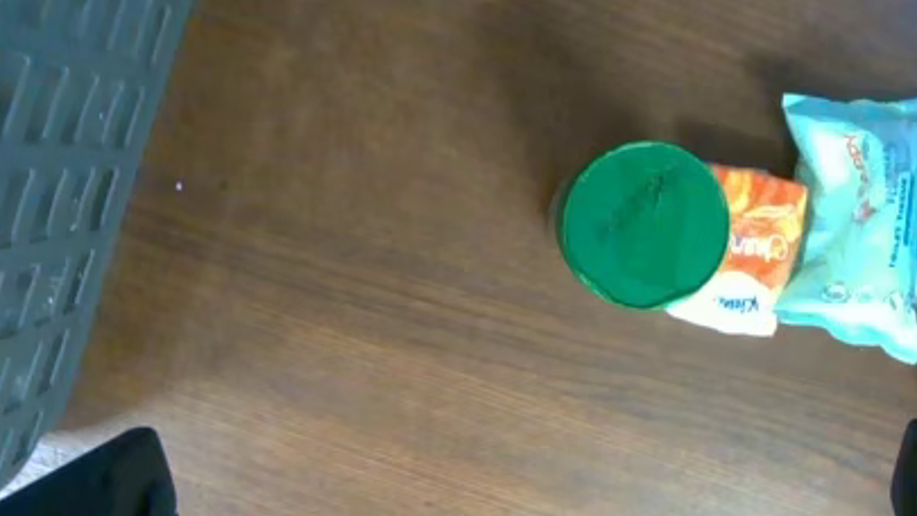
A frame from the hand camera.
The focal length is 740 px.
Prompt: How far is the teal packet at [866, 139] laterally from where the fingertips are (meters)?
Response: 0.150 m right

Prompt: Where is the orange packet at [734, 304] left-right relative to the gripper fingers, and how far (meters)?
Response: 0.091 m right

